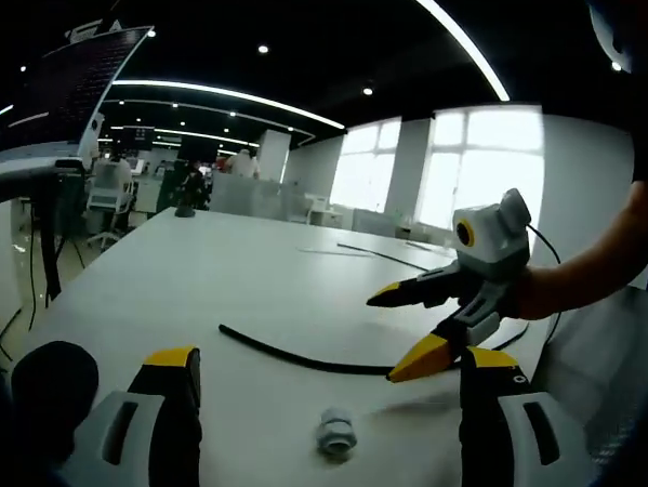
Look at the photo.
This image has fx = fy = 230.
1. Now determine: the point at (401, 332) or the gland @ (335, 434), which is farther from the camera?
The point at (401, 332)
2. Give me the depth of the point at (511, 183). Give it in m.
1.92 meters
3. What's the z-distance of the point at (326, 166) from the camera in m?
5.52 meters
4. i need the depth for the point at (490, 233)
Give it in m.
0.16 meters
